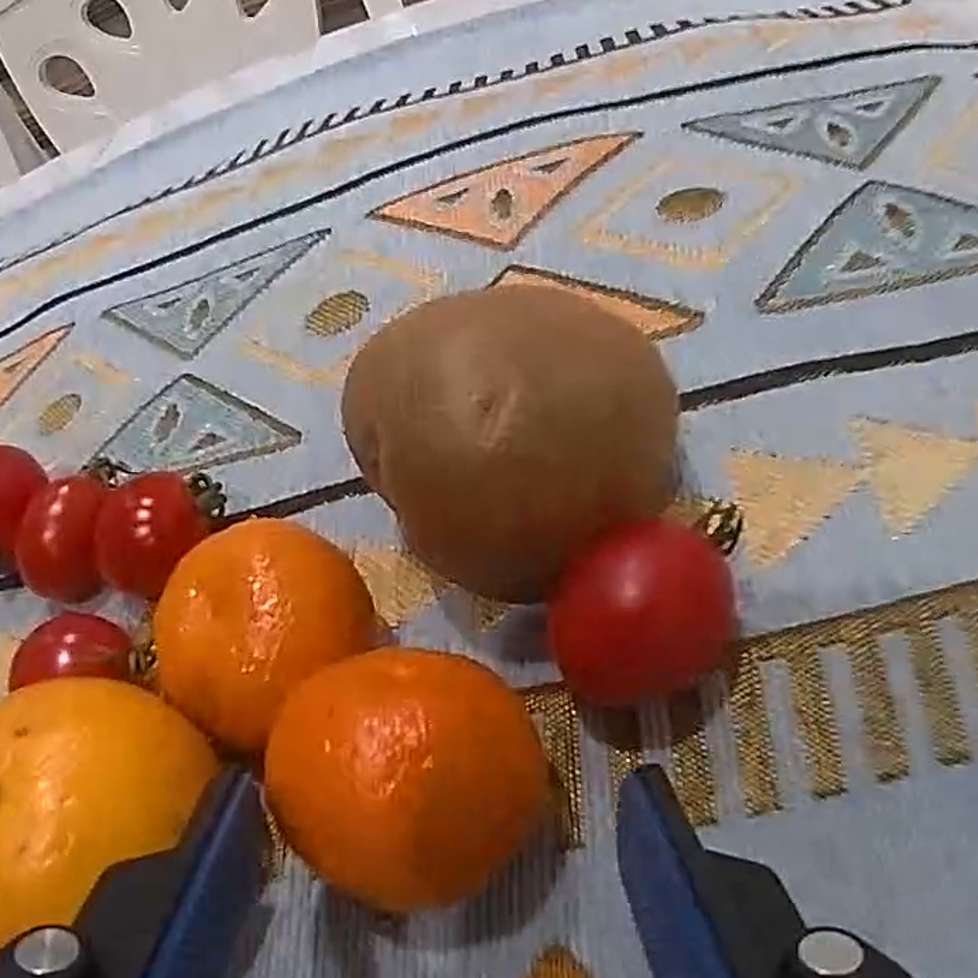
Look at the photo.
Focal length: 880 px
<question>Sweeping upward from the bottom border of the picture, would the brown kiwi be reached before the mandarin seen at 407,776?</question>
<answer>no</answer>
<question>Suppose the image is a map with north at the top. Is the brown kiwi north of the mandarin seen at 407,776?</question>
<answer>yes</answer>
